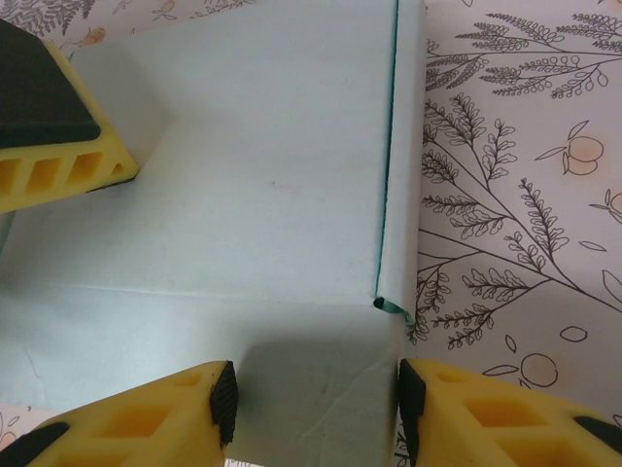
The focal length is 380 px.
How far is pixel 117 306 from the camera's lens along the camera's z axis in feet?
0.38

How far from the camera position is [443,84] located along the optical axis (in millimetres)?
142

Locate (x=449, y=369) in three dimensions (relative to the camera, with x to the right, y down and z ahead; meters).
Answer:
(0.030, 0.030, 0.082)

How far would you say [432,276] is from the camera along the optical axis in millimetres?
123

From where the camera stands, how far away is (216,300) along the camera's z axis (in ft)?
0.34

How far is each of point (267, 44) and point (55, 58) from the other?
0.06 meters

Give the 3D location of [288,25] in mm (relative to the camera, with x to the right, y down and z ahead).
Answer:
(-8, -68, 123)

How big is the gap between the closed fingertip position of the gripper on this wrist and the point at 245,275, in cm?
3.3

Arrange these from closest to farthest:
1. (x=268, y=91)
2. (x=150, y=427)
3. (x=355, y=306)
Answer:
(x=150, y=427) → (x=355, y=306) → (x=268, y=91)

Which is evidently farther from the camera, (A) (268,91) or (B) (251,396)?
(A) (268,91)

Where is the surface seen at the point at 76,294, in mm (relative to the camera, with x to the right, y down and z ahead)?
(-78, 20, 123)

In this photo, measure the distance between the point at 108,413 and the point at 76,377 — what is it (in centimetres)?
7.2

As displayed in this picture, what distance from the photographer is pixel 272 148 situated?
0.365 feet

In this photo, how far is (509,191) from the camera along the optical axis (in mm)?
122

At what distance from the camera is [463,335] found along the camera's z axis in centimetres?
11.4

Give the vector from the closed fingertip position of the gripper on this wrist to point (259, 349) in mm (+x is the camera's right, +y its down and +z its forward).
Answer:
(-15, -6, 4)

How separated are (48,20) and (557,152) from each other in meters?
0.33

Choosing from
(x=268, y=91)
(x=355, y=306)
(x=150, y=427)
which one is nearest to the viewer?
(x=150, y=427)

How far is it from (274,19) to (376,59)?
0.04 m

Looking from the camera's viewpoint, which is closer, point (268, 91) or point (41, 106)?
point (41, 106)

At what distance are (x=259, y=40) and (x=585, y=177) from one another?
113 millimetres

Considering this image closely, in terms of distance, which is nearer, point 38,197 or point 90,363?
point 38,197

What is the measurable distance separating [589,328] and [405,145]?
0.237 feet

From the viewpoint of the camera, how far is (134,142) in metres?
0.14

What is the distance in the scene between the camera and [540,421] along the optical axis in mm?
63

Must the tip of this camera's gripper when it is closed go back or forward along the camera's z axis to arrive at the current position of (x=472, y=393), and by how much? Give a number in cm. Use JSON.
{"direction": "back", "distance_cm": 2.2}

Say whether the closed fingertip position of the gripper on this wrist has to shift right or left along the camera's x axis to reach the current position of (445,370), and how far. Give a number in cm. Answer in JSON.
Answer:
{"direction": "right", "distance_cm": 2.7}
